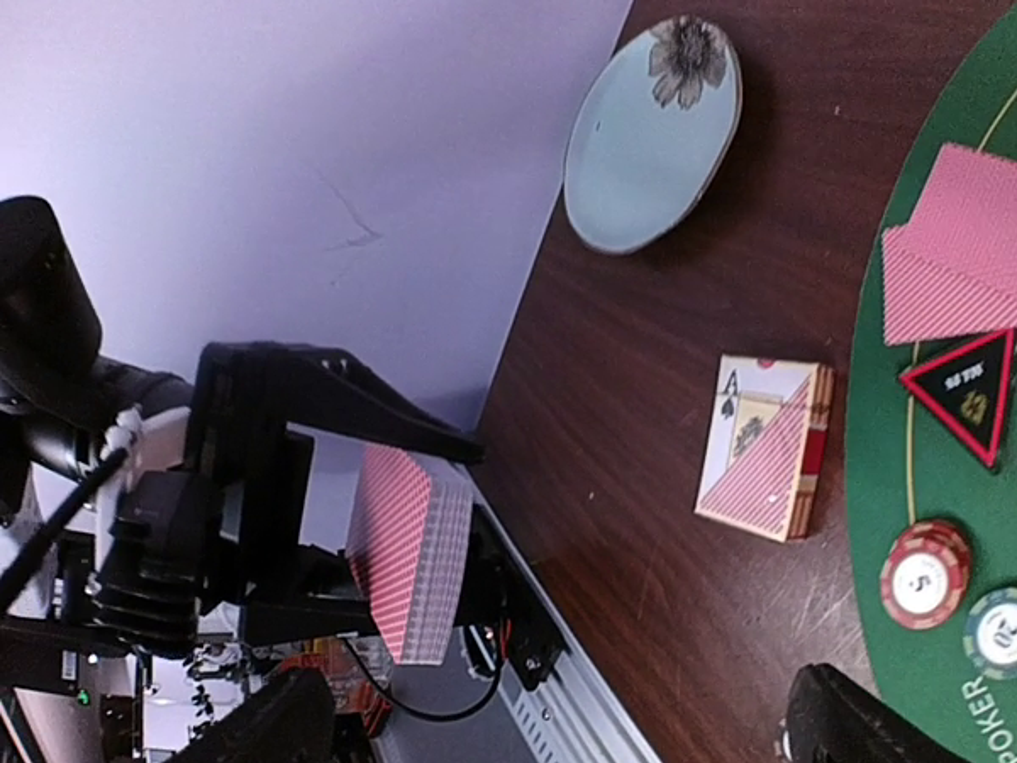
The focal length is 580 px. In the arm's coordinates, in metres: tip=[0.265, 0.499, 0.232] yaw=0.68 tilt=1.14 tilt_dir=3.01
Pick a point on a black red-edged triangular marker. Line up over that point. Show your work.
Black red-edged triangular marker: pixel (961, 385)
Where the gripper would land: (943, 603)
Offset right in the picture ≈ 0.022 m
Offset up in the picture ≈ 0.090 m
Picture right, in the arm's axes = (cos(yaw), sin(yaw)) = (cos(0.68), sin(0.68)) = (0.778, 0.629)
Picture up, in the arm's axes = (-sin(yaw), cos(yaw)) = (-0.629, 0.778)
Move = offset right * picture right + offset up * picture up = 0.022 * (0.778, 0.629) + 0.090 * (-0.629, 0.778) = (-0.039, 0.084) m
Goal = tip + move = (0.265, 0.499) + (-0.039, 0.084) = (0.226, 0.583) m
Distance to move = sqrt((-0.039)^2 + 0.084^2) = 0.093 m
Lined up to begin with (within 0.02 m)? 0.093 >= 0.02, so no
